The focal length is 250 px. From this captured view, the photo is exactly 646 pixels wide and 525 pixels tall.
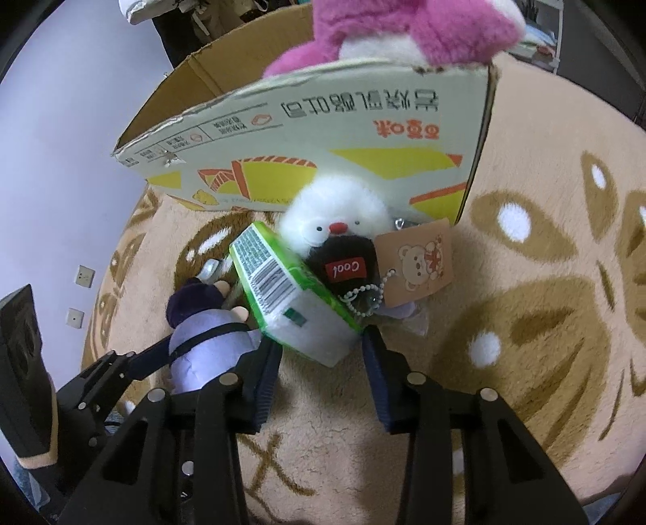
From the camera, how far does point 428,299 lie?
0.137 meters

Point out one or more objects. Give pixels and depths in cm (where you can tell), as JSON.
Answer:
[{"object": "green tissue pack", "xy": [298, 306], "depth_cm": 9.1}, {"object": "white fluffy plush keychain", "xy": [334, 218], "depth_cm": 12.5}, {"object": "pink plush toy", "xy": [396, 28]}]

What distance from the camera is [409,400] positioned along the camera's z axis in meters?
0.072

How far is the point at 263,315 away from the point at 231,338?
5.9 centimetres

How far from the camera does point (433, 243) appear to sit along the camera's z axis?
0.127m

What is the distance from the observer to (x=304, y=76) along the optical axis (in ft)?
0.209

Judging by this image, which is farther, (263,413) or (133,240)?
(133,240)

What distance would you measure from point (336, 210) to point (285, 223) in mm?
28

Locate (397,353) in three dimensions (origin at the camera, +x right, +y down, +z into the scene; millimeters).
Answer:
(32, 36, 96)

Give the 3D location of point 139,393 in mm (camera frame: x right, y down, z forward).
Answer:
(-203, 140, 196)

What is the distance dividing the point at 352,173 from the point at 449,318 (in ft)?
0.318

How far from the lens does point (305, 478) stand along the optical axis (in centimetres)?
12.5

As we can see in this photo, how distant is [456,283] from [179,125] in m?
0.175

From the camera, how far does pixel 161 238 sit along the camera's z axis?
249mm

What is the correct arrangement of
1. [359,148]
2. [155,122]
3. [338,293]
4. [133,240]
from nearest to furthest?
[359,148]
[338,293]
[155,122]
[133,240]

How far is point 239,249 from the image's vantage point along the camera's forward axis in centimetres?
13.1

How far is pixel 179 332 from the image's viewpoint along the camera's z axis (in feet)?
0.448

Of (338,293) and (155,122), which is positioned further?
(155,122)
